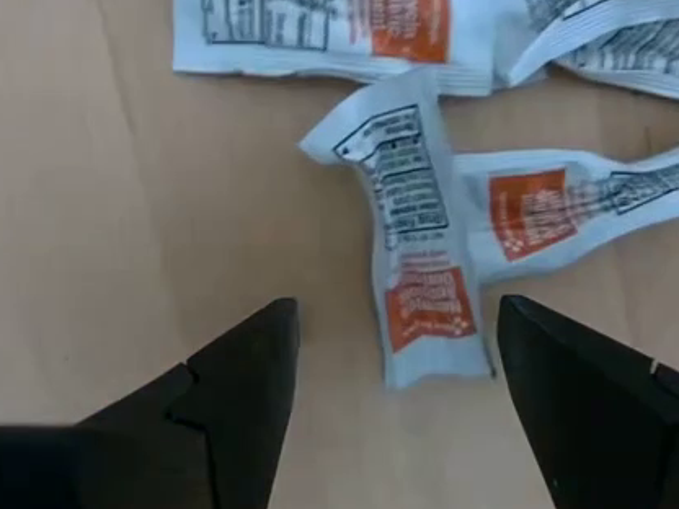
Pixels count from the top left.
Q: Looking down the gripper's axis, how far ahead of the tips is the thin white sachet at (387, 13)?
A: 1.1 cm.
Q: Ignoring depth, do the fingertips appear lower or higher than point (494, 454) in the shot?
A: Higher.
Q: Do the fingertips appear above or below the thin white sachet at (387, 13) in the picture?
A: Below.
